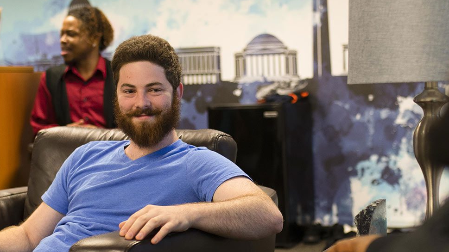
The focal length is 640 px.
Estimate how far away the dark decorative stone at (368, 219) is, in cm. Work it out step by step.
Edge pixels: (379, 199), (379, 236)
Real span ≈ 9.7 cm
Span in the image = 236 - 199 = 37 px
Depth = focal length · real span / span in the image = 640 · 9.7 / 37 = 167.8 cm
